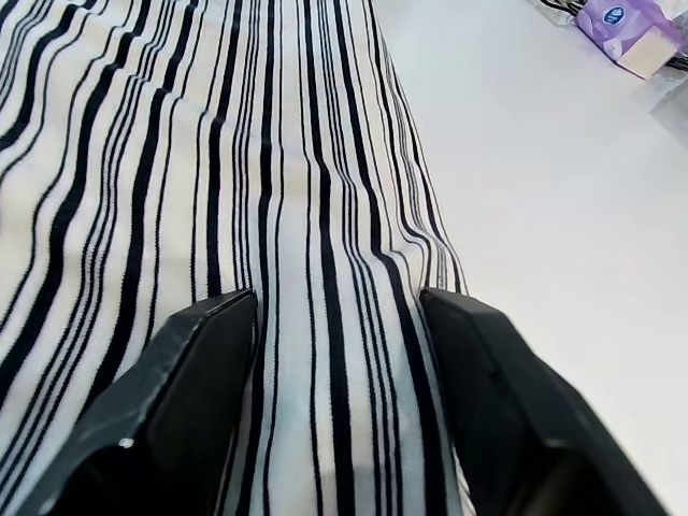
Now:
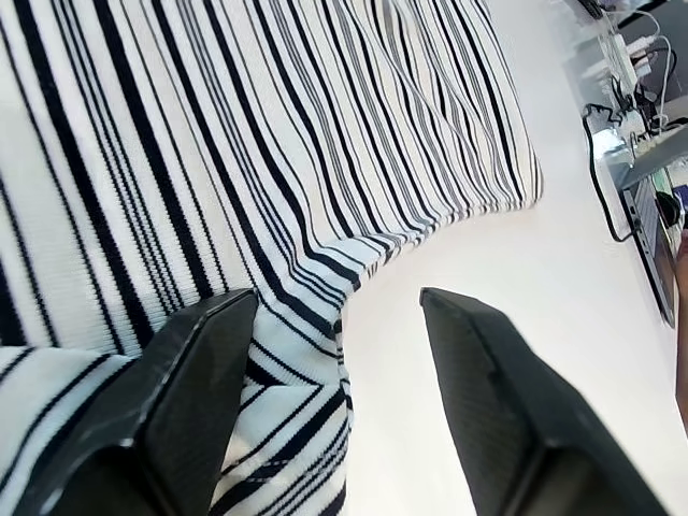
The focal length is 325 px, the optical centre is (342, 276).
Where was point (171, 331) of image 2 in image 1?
on the gripper
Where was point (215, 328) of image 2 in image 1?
on the gripper
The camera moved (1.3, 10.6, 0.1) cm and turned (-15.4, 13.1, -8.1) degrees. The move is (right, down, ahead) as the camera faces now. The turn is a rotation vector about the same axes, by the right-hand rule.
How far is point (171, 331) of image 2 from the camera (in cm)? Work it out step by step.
In image 1: it moves with the camera, so can't triangulate
Estimated depth ≈ 7.1 cm
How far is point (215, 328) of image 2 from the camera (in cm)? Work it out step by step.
In image 1: it moves with the camera, so can't triangulate
Estimated depth ≈ 7.6 cm
